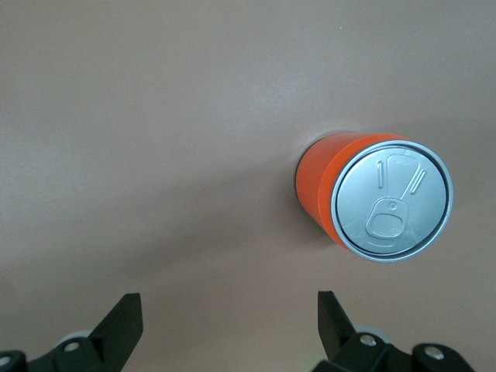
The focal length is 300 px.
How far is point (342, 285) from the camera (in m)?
0.634
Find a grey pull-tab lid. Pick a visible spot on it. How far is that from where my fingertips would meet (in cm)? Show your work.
Where the fingertips would meet: pixel (230, 296), depth ≈ 16.4 cm
Grey pull-tab lid: pixel (391, 198), depth ≈ 39.4 cm
Ahead = object depth - fingertip depth = 39.4 - 16.4 = 23.0 cm
Right of the fingertips ≈ 19.8 cm
Down from the fingertips ≈ -4.6 cm
Straight-line distance = √(ahead² + right² + down²) = √(23.0² + 19.8² + (-4.6)²) = 30.7 cm
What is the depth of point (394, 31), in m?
0.546
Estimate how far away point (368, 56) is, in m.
0.553
